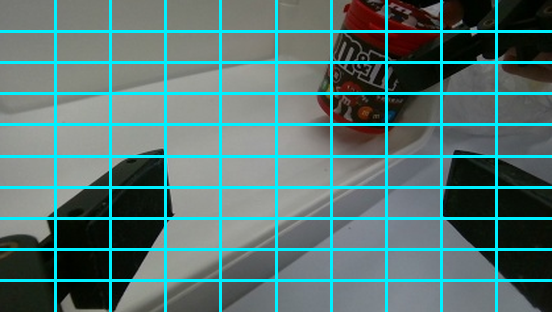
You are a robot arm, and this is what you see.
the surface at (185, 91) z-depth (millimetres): 257
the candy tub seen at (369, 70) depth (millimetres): 175
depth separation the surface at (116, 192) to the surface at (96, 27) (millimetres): 147
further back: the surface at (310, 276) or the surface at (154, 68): surface at (154, 68)
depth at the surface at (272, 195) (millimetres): 183
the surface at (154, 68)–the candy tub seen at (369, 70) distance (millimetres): 187
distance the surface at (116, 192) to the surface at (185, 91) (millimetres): 206
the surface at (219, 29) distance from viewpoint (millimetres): 273
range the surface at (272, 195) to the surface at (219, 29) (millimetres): 180
